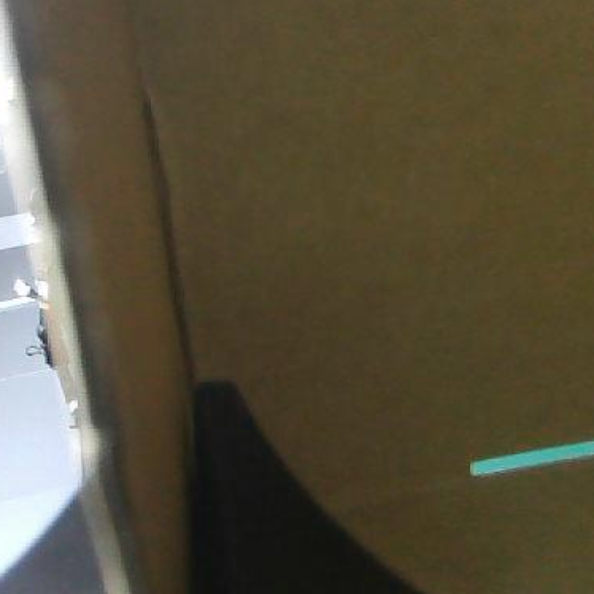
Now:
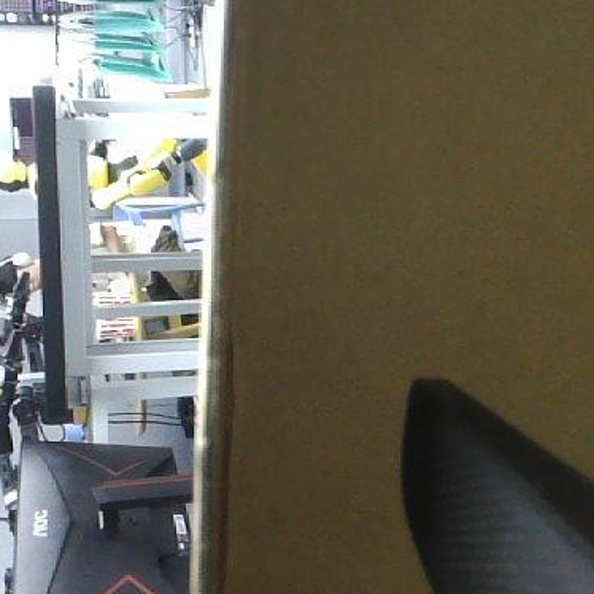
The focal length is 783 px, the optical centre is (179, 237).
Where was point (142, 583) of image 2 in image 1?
hidden
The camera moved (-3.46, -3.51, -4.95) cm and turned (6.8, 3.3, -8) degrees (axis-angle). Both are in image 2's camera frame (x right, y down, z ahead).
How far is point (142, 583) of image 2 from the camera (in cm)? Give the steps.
Match in image 1: hidden, so can't triangulate
Depth ≈ 146.5 cm
